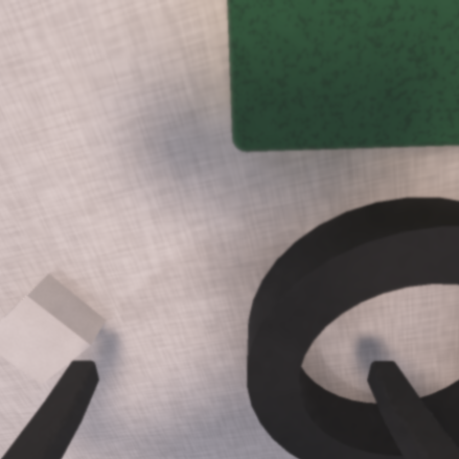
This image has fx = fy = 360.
**Tell me how to nudge the arm so it's aiming right at the roll of tape at (390, 259). (in m)**
0.043 m right / 0.045 m up

**Please estimate the fingertips' distance from the block at (45, 330). (in m)**
0.070 m

**Hand frame: pixel (198, 189)'s up/down offset from the tool axis? (in m)**
0.056 m up

**How much more must the gripper move forward for its fingers to be level with pixel (198, 189)? (in m)**
0.026 m

**How far does pixel (198, 189) sit to either side of the jaws? (in m)**
0.012 m left

